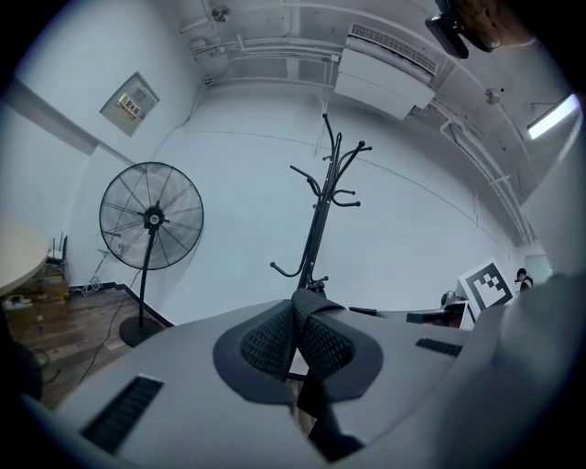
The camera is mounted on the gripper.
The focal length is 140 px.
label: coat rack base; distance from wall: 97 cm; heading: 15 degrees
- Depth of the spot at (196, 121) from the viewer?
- 136 centimeters
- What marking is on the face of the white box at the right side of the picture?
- It has a black and white square marker pattern, like a fiducial tag.
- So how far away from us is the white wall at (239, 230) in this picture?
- 113 centimeters
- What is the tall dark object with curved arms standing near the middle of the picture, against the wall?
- It is a coat rack.
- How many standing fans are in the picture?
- One
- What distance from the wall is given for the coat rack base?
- 97 cm
